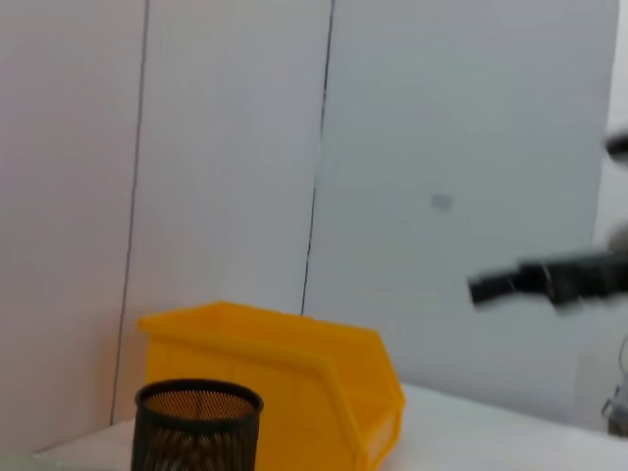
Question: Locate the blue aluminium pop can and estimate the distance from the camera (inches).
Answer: I don't see any blue aluminium pop can in this image.

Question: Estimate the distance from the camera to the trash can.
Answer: Close to 18.9 inches.

